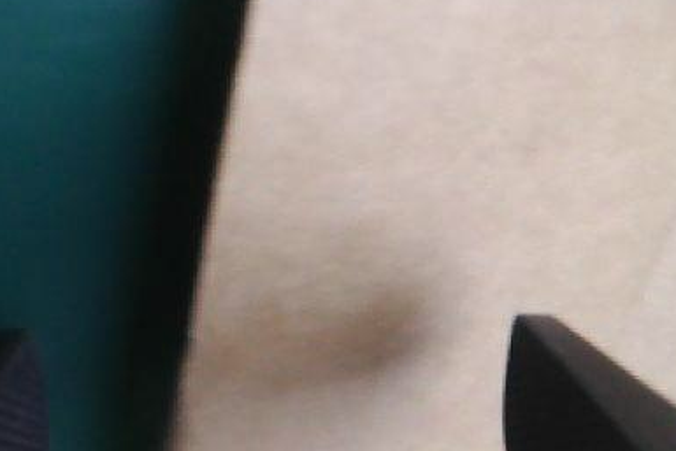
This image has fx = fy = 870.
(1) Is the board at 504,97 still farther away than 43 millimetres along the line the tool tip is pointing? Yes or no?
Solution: No.
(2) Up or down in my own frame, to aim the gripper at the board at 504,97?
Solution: up
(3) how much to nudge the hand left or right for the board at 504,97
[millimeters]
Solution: 34 to the right
